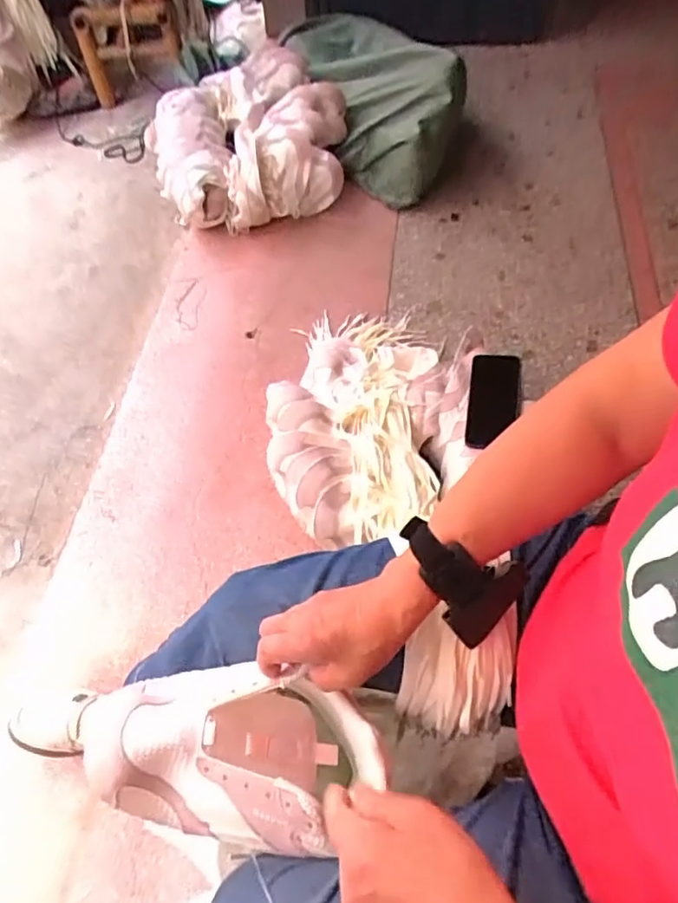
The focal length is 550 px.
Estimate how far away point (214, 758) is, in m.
0.391
